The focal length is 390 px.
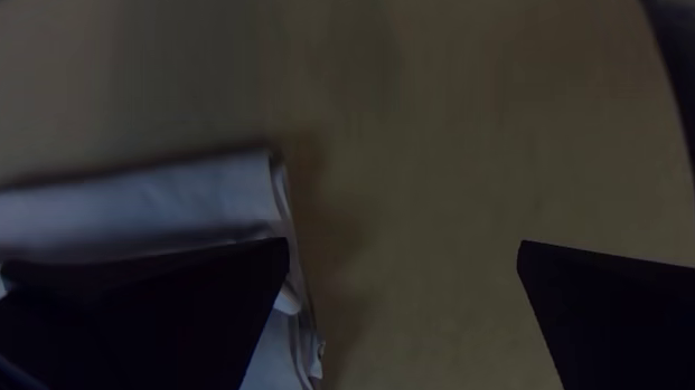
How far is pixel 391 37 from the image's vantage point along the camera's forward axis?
212 millimetres

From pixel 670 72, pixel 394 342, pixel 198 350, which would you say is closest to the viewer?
pixel 198 350

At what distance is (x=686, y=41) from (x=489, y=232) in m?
1.727

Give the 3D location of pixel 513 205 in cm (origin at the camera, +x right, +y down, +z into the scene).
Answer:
(9.2, 0.7, 20.2)

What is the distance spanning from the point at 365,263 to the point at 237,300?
12.1 cm

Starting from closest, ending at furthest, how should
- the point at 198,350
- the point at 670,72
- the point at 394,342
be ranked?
the point at 198,350, the point at 394,342, the point at 670,72

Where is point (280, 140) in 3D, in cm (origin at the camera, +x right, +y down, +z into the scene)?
(-3.7, -2.9, 20.7)

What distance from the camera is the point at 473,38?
211 millimetres

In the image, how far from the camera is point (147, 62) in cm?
21.2

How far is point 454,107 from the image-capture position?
0.208m

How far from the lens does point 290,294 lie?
0.633ft

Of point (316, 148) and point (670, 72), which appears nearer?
point (316, 148)

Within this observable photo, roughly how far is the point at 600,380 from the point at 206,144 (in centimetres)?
20.8

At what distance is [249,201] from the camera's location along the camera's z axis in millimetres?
193

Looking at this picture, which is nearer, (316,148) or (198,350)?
(198,350)

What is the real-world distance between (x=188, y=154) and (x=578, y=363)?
20.6cm

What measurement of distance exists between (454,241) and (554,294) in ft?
0.389

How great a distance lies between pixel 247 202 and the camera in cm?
19.3

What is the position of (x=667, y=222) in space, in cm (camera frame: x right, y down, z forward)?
(21.8, 2.7, 19.8)

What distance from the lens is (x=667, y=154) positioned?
202mm

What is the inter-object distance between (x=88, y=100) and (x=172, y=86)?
6.9 cm

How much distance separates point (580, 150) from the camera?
0.670ft
